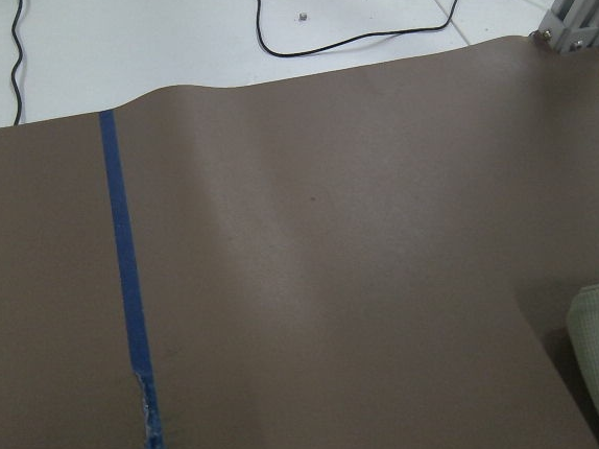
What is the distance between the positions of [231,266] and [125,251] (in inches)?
2.53

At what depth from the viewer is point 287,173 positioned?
0.333 metres

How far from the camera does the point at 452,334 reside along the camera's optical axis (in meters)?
0.275

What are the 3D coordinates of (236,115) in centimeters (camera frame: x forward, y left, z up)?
(36.1, 4.7, 8.0)

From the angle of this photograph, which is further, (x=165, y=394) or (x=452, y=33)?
(x=452, y=33)

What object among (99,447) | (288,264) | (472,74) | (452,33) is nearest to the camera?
(99,447)

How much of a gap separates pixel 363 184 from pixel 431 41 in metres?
0.343

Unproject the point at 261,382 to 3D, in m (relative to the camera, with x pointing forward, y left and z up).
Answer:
(0.256, 0.020, -0.083)

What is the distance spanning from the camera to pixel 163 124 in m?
0.351

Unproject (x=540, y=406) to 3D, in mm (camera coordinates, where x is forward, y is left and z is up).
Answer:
(255, -129, -97)

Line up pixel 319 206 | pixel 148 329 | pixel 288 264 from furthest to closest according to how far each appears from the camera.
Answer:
pixel 319 206 → pixel 288 264 → pixel 148 329

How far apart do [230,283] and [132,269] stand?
58 millimetres

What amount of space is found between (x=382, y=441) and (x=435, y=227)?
13.8 centimetres

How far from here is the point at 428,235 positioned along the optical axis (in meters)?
0.311

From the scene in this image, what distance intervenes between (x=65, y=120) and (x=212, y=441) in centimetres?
24.4

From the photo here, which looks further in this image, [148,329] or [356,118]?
[356,118]

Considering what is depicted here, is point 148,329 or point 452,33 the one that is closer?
point 148,329

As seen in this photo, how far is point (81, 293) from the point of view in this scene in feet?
0.913

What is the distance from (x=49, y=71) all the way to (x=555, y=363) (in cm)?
53.8

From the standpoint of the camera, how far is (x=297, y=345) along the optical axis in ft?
0.879

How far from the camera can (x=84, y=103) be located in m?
0.498

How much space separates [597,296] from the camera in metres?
0.290

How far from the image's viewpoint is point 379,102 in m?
0.375
